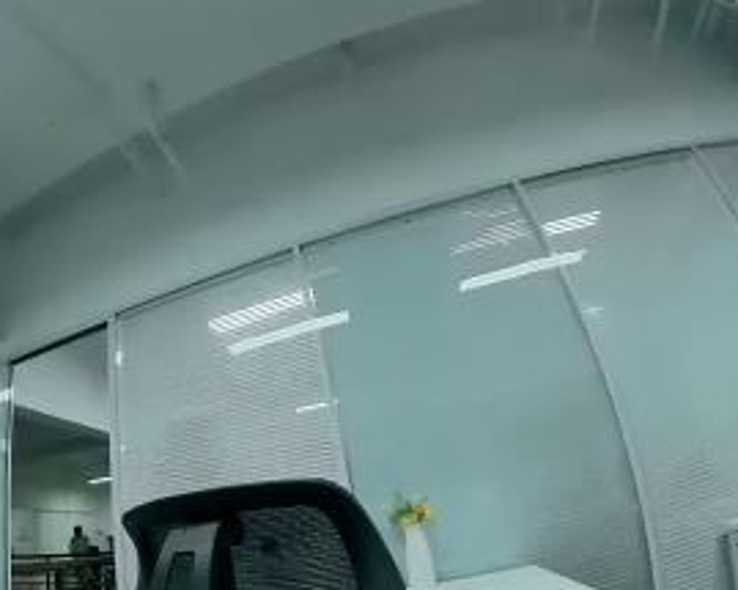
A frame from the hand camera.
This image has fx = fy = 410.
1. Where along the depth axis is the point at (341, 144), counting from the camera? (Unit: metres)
~2.331 m
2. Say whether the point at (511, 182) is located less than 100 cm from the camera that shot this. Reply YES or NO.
NO
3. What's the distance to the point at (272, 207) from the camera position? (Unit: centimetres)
~218.9 cm
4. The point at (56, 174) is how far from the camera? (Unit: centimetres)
~220.7 cm
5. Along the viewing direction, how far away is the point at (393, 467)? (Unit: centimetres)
~155.7 cm
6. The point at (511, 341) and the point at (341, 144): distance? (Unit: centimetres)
~133.7 cm
